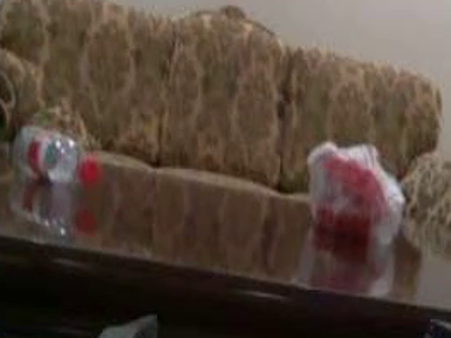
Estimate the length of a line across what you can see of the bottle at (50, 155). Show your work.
Real size: about 11.9 cm
Endpoints: (13, 146), (78, 162)
Size in the image = sqrt((78 - 13)^2 + (162 - 146)^2) = 67 px
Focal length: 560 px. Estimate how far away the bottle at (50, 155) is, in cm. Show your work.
Distance = focal length * real size / size in the image = 560 * 11.9 / 67 = 99.5 cm
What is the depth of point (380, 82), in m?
2.627
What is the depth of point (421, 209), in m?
2.267
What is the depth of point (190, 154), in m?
2.433
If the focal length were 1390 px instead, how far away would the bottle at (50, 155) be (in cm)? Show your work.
Distance = focal length * real size / size in the image = 1390 * 11.9 / 67 = 246.9 cm
